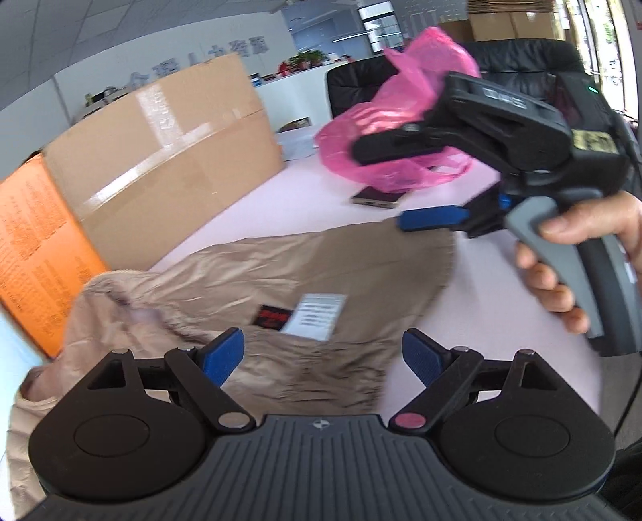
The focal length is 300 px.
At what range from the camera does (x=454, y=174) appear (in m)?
0.355

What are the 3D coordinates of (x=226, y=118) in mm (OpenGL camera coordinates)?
(-177, 265, -498)

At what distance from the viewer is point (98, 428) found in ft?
0.150

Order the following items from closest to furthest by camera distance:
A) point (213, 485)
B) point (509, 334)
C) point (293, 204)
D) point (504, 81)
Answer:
1. point (213, 485)
2. point (509, 334)
3. point (293, 204)
4. point (504, 81)

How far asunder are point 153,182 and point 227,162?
0.147m

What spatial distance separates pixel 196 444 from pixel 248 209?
0.501 m

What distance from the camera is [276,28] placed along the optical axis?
4053 mm

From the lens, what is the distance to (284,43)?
423.8 centimetres

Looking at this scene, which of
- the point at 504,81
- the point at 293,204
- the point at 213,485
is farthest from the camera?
the point at 504,81

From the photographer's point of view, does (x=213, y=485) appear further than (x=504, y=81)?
No

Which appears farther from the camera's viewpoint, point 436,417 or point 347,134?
point 347,134

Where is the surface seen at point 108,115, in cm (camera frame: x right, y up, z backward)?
(-34.1, 23.3, -35.0)

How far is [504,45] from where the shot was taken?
3.453 ft

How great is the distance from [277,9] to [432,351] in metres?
5.855

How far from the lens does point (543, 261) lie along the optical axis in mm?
154

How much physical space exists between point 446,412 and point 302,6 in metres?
5.893

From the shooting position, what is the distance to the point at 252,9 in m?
3.515

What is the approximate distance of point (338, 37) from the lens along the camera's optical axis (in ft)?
13.486

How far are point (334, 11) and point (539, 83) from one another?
4.473m

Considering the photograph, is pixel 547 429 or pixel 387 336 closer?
pixel 547 429

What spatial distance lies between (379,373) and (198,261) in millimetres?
257

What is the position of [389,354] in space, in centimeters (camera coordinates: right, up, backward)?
(4.3, -6.0, -18.3)

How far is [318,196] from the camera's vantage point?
18.80 inches
